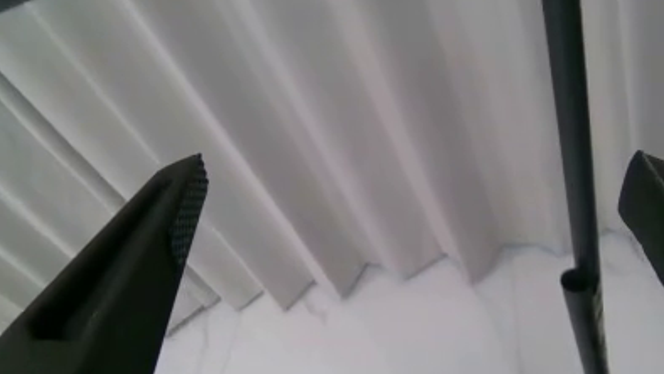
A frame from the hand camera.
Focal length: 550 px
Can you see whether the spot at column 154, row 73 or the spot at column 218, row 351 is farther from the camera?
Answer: spot at column 218, row 351
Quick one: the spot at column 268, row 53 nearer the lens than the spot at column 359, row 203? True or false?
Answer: true
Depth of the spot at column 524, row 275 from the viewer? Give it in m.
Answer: 1.32
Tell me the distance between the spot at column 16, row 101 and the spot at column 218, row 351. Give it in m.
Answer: 0.81
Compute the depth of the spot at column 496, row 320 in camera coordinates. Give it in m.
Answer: 1.27
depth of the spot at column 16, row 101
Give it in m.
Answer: 1.18
